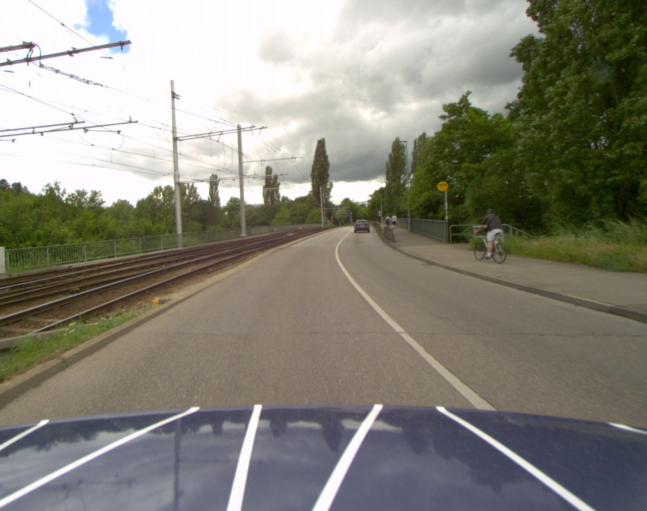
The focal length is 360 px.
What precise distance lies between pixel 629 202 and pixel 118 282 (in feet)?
59.4

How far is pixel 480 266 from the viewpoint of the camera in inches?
503

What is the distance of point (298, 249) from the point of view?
20592mm

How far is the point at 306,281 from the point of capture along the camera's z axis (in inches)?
402

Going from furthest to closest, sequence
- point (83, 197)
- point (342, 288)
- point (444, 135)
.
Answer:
1. point (83, 197)
2. point (444, 135)
3. point (342, 288)

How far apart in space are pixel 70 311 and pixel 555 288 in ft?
36.8

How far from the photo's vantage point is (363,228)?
4046 cm

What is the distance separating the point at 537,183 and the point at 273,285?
13.1 metres

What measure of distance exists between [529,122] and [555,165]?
2.18 metres

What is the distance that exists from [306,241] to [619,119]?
1766 centimetres

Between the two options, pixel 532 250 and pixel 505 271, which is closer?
pixel 505 271

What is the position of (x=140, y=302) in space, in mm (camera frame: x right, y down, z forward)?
(-4720, 1220, 8491)

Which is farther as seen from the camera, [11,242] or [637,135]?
[11,242]

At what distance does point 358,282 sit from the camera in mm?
10376

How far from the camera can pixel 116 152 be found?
446 inches

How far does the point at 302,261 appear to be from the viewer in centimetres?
1507

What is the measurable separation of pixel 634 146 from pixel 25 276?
2248cm

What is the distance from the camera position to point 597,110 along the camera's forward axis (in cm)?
1442

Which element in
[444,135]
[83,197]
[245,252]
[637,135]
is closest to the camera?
[637,135]

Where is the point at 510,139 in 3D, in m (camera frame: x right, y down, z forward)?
(12.11, -7.87, 26.21)

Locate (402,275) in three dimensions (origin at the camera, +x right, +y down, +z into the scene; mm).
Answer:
(2246, 586, 11708)

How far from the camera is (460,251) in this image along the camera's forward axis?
17055 mm

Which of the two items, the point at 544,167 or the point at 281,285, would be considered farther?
the point at 544,167
